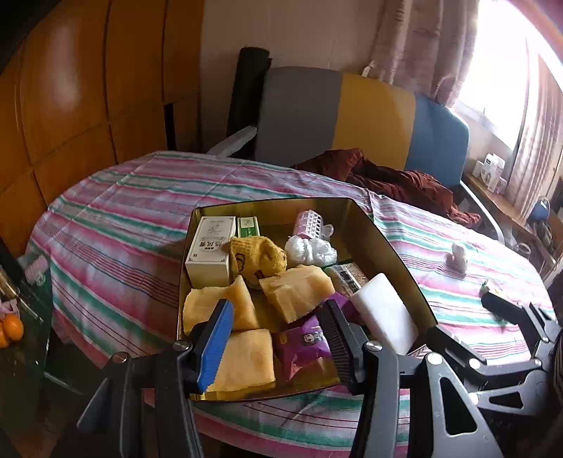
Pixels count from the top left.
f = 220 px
Question: Work out how far pixel (129,228) is from the camera's viewpoint. Answer in cm. Digits only.
Answer: 35.1

Question: Work out how far the boxes seen at (211,247) is from the camera's viewpoint. Answer in cm. Digits only.
Answer: 25.6

Question: Work out how far pixel (137,118) is from the camera's viewpoint. Answer in cm. Digits only.
Answer: 70.8

Question: Work out how far pixel (228,223) is from the camera's viewpoint. Answer in cm. Digits only.
Answer: 29.4

Question: Work out how far pixel (341,323) is from the camera's viewpoint. Answer in cm. Digits only.
Answer: 9.2

